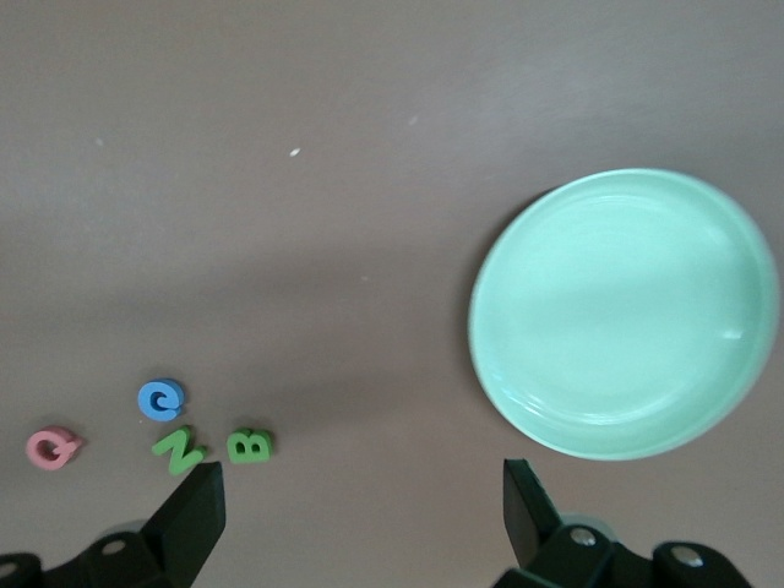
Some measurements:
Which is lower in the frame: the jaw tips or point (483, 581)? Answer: point (483, 581)
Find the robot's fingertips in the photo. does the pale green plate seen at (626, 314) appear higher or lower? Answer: higher
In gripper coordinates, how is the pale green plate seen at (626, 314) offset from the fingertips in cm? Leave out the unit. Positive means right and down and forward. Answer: [+18, -3, +17]
